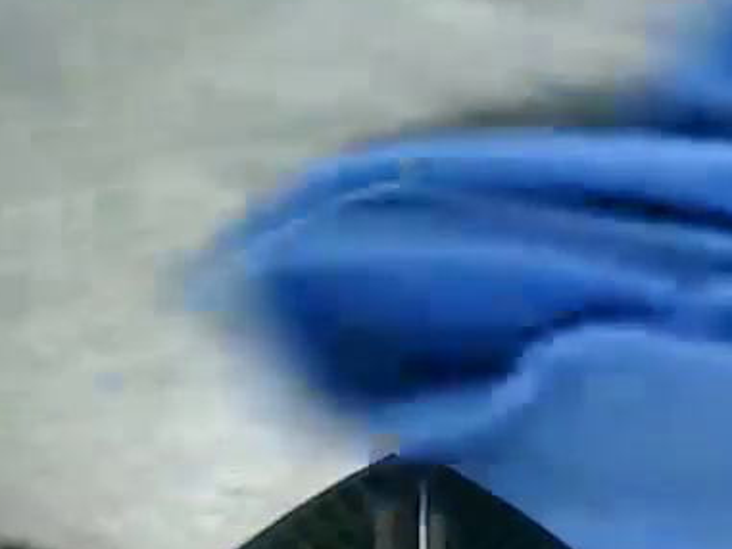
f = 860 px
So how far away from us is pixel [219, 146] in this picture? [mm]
121 millimetres

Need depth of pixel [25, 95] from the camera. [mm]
127 millimetres

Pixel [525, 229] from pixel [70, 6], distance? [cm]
6.2 centimetres

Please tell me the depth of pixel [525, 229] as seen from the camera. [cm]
10.8 centimetres

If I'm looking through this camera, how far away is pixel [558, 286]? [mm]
110 millimetres

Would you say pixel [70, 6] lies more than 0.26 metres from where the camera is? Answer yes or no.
no

